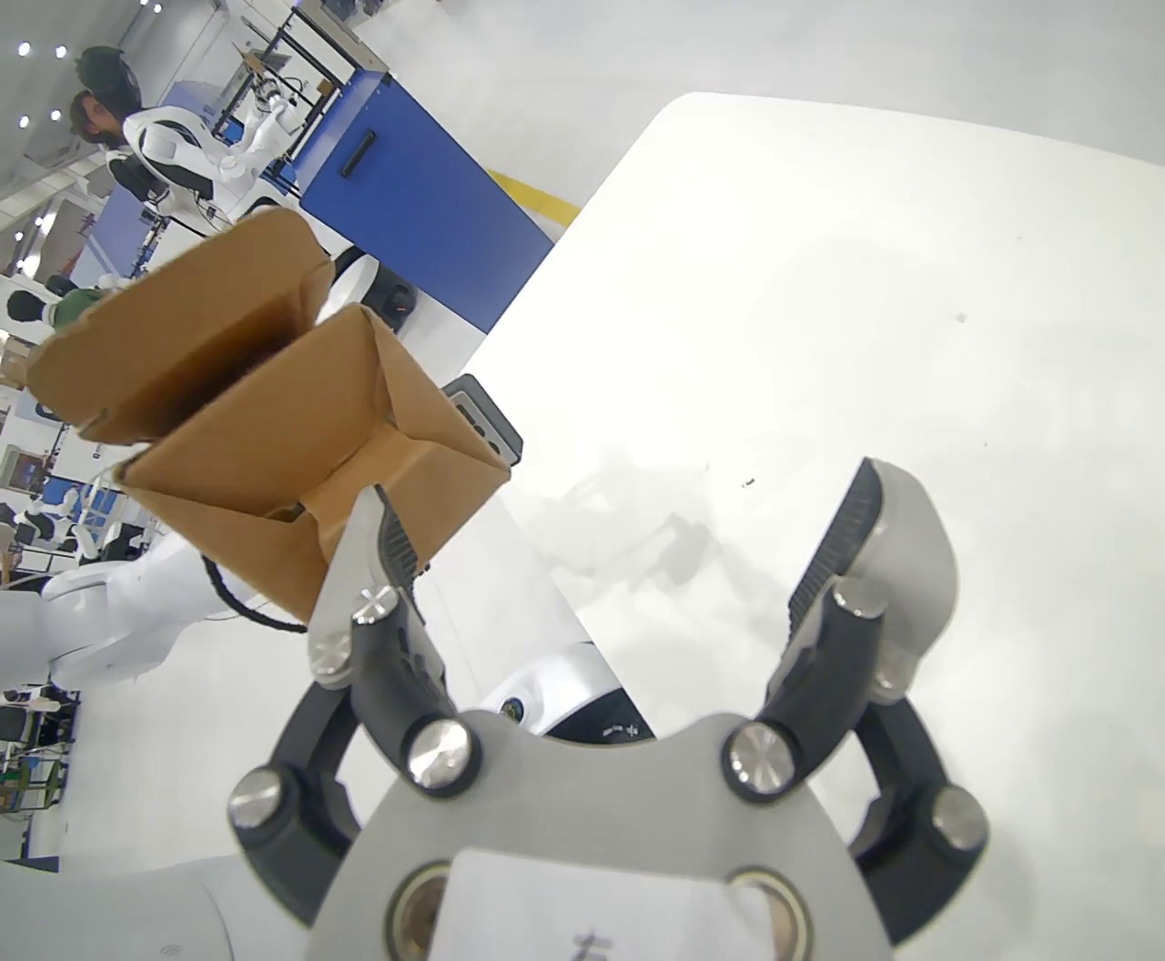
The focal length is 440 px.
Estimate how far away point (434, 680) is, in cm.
7.8
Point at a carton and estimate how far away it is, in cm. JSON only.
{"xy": [273, 419], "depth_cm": 12.6}
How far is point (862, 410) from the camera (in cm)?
35.6
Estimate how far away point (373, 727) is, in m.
0.07
